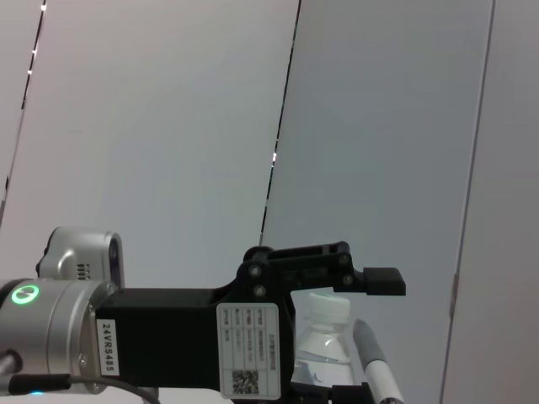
What's the end-to-end length of the bottle cap? Roughly is fine. Write numbers in words. -> Three centimetres
Before I pick it up, is the bottle cap wider than 4 centimetres? (Y/N) -> N
